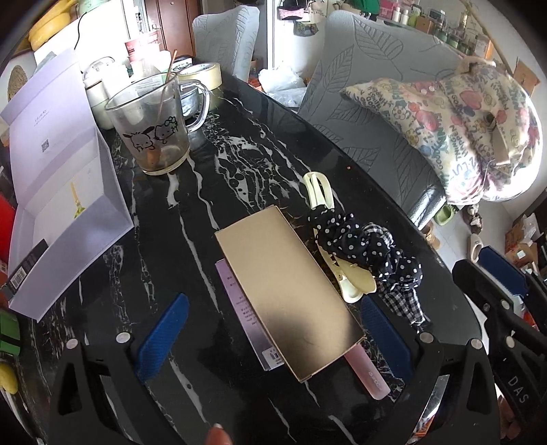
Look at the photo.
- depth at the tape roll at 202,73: 31.8 cm
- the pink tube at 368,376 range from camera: 11.6 cm
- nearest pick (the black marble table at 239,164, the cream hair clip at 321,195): The cream hair clip
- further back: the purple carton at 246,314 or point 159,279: Point 159,279
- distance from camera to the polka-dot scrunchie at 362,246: 13.1 cm
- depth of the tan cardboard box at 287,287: 11.1 cm
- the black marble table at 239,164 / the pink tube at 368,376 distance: 24.5 cm
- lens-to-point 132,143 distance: 17.2 cm
